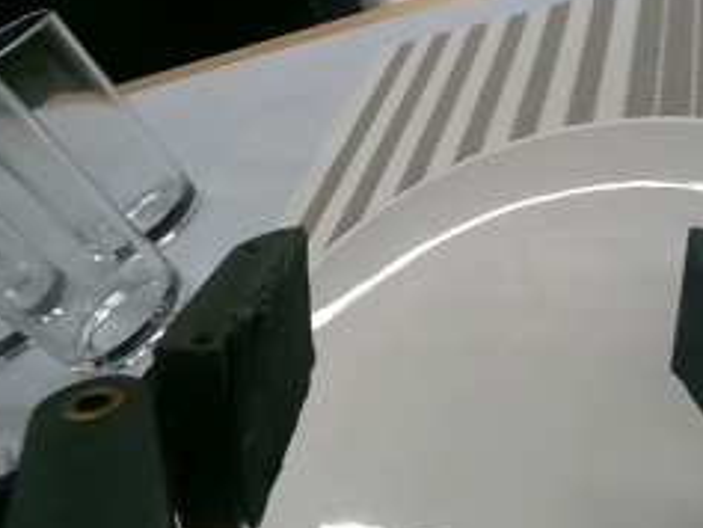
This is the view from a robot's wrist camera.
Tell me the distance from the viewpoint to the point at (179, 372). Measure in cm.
7.2 centimeters
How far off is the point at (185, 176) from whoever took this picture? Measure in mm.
347 millimeters
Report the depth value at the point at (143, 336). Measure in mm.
271 millimeters
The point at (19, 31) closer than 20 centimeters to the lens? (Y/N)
N
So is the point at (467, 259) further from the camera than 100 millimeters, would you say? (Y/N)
Y
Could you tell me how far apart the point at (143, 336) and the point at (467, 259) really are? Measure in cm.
13.6 centimeters
